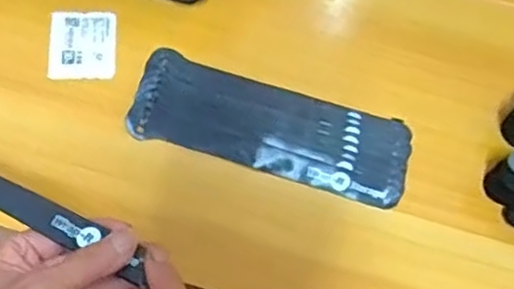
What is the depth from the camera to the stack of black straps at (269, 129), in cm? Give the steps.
Edges: (137, 88), (407, 167)
Actual size parallel to the image plane ~ 20.5 cm
Size in pixels = sqrt((407 - 137)**2 + (167 - 88)**2) = 281 px
Focal length ~ 640 px
Distance from the camera = focal length * actual size / size in pixels = 640 * 20.5 / 281 = 46.7 cm
